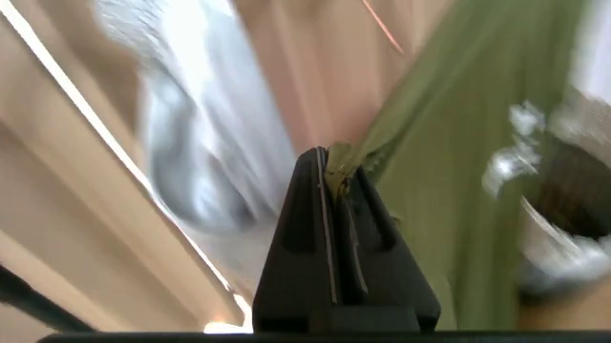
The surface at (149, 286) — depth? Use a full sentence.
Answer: From where the picture was taken, the surface at (149, 286) is about 0.720 m away.
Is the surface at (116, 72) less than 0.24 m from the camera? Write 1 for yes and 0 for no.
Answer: 0
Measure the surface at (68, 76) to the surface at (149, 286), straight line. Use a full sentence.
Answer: The distance of the surface at (68, 76) from the surface at (149, 286) is about 0.501 m.
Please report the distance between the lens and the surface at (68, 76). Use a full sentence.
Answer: The scene depth at the surface at (68, 76) is 0.419 m.
